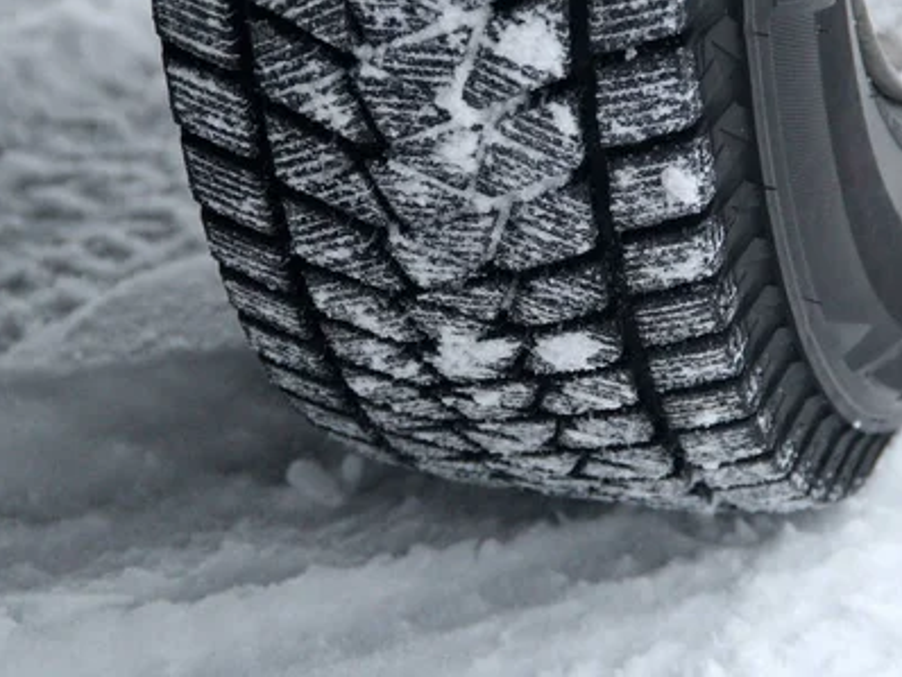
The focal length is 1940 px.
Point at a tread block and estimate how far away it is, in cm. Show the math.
Position in the image: (307, 82)
Edges: (250, 30), (372, 141)
Size in pixels = sqrt((372 - 250)^2 + (141 - 30)^2) = 165 px
True size: about 5.0 cm
Distance = focal length * true size / size in pixels = 1940 * 5.0 / 165 = 58.8 cm
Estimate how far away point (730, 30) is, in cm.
57.5
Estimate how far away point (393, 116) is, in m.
0.58
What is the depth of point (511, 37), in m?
0.56
